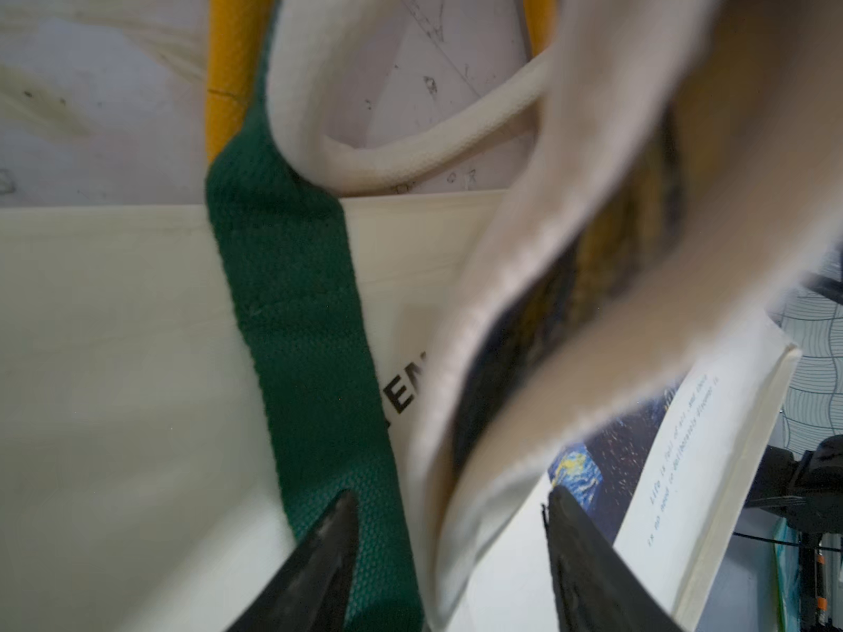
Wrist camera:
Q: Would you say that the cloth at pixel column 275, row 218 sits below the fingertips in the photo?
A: No.
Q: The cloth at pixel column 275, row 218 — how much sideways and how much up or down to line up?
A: Left: 5.2 centimetres and up: 6.3 centimetres.
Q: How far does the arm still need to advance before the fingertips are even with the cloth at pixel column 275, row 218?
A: Roughly 4.2 centimetres.
